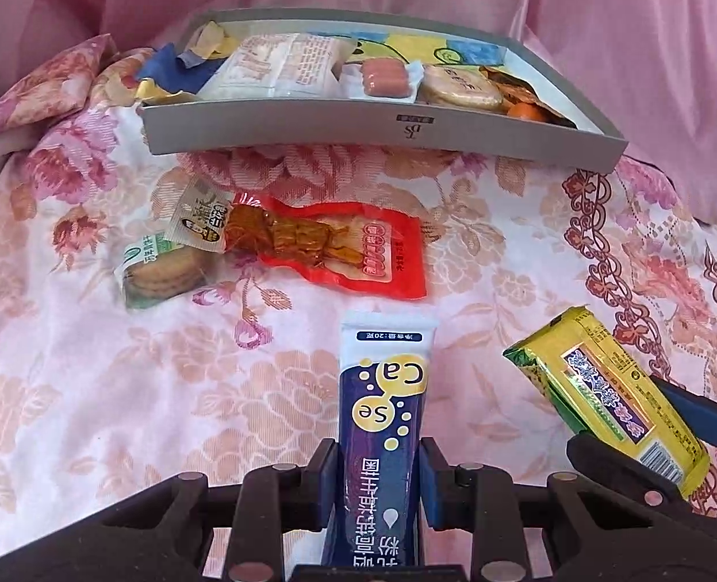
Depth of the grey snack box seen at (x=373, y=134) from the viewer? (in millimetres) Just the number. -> 254
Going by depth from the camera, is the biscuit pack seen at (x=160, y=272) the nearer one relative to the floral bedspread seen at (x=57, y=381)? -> No.
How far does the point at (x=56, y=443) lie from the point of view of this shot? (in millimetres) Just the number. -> 152
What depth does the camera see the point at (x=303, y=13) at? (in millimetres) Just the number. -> 385
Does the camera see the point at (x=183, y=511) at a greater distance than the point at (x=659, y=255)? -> No.
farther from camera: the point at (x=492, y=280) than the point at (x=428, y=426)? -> Yes.
